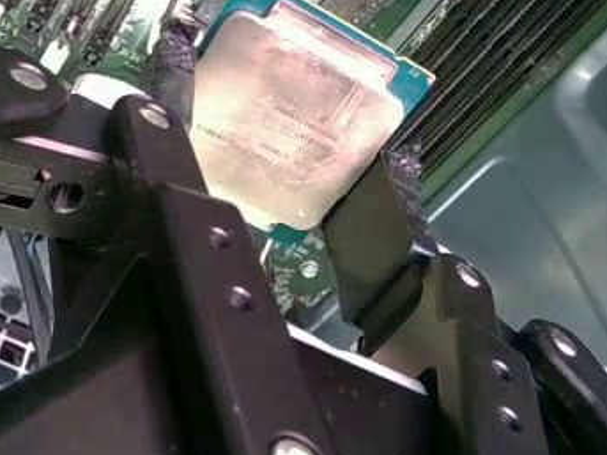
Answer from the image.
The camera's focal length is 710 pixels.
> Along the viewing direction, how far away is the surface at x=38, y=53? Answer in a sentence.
From the look of it, the surface at x=38, y=53 is 21.4 cm from the camera.
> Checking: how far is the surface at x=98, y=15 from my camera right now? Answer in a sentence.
Along the camera's viewing axis, the surface at x=98, y=15 is 21.8 cm out.
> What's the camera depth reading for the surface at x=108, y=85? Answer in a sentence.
The distance from the camera to the surface at x=108, y=85 is 11.8 cm.
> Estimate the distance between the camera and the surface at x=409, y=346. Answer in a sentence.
Seen from the camera, the surface at x=409, y=346 lies at a depth of 11.3 cm.
